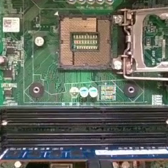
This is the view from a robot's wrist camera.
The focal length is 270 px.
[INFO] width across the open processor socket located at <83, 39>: 1.5 in
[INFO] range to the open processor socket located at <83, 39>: 8.4 in
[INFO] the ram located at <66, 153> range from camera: 7.9 in
